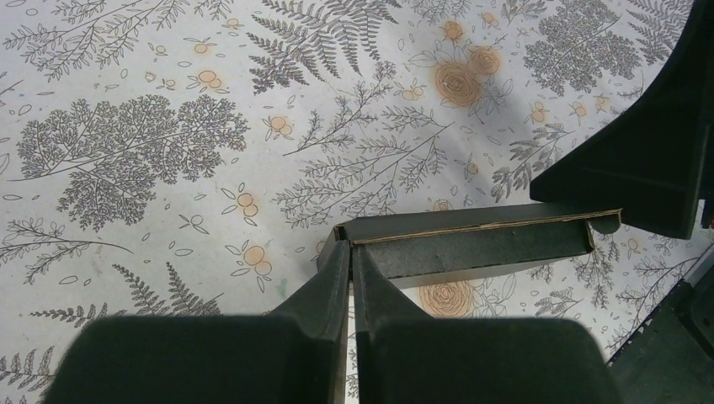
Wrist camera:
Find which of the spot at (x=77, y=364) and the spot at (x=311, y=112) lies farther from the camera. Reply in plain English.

The spot at (x=311, y=112) is further away.

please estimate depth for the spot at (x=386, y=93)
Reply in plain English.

The spot at (x=386, y=93) sits about 0.283 meters away.

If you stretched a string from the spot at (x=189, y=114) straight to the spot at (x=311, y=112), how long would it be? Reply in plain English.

Roughly 0.083 meters in a straight line.

